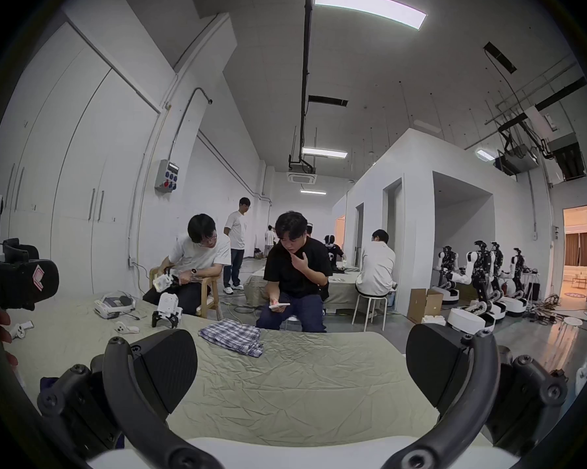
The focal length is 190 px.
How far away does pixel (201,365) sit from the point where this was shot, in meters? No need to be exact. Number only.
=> 0.55
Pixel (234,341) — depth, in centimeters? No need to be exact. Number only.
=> 76
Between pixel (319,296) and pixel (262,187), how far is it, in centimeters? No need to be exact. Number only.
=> 892
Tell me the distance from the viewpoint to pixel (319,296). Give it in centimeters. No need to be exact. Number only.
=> 135
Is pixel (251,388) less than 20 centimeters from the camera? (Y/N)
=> N
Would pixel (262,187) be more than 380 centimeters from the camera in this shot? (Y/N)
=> Y
